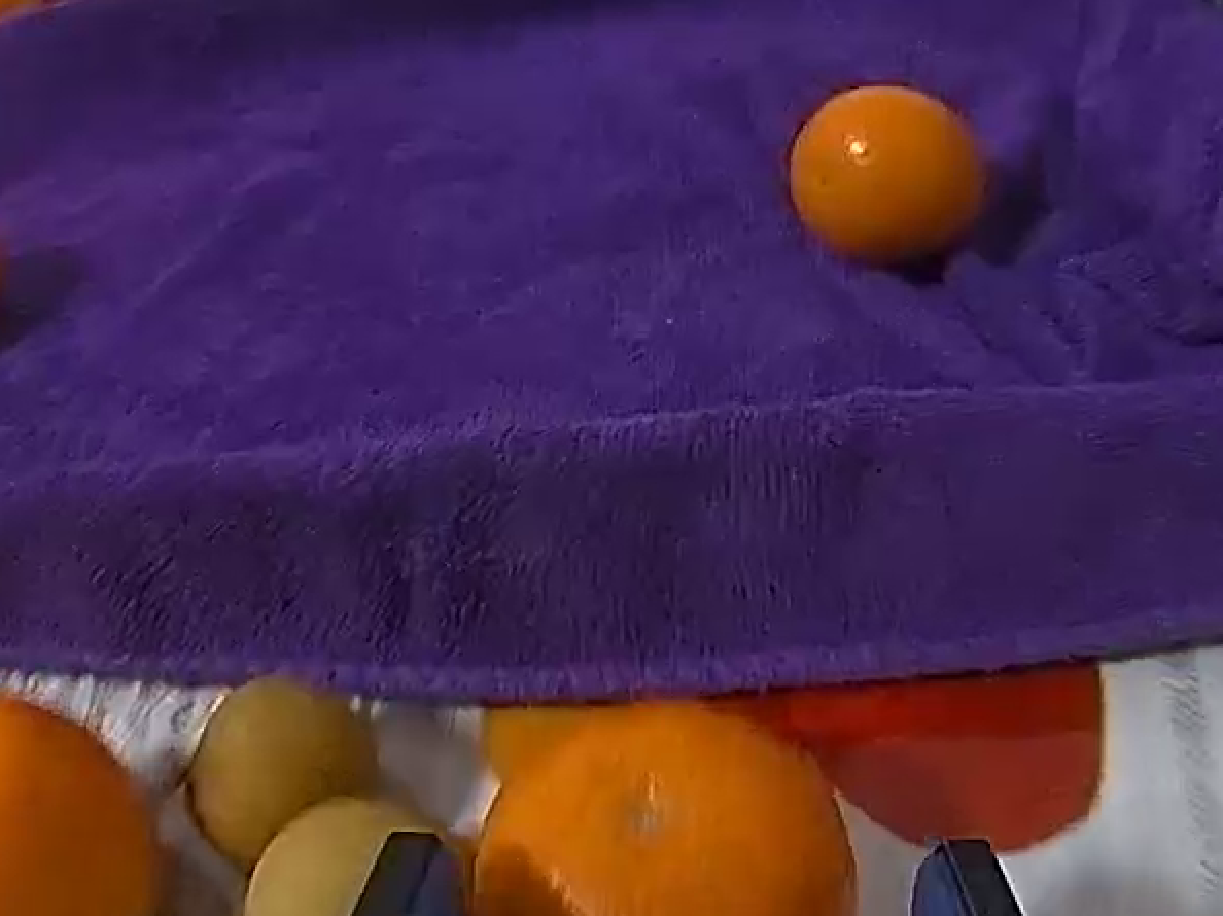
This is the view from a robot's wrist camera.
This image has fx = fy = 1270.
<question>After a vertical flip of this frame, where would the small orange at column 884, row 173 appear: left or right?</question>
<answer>Right.</answer>
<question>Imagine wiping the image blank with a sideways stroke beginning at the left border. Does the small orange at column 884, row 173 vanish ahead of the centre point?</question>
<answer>No.</answer>
